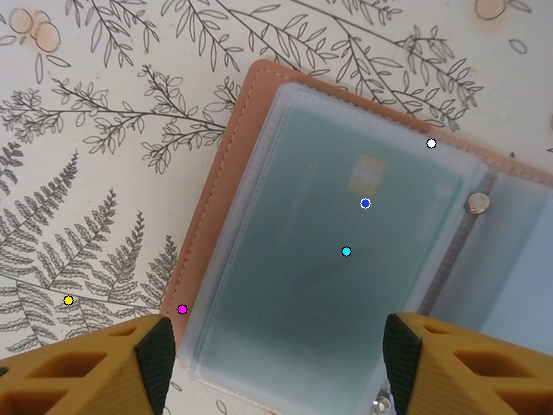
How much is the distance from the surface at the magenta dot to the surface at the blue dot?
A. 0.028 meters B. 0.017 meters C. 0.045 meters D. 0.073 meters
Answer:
D.
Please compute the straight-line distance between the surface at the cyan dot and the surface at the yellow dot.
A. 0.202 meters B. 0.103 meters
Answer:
B.
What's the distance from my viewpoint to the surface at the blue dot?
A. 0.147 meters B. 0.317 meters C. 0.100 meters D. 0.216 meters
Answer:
C.
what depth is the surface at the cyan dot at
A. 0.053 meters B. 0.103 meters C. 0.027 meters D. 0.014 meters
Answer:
B.
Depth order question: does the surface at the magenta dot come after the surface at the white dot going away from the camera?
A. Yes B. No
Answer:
A.
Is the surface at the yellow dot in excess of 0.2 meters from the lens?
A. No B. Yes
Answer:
A.
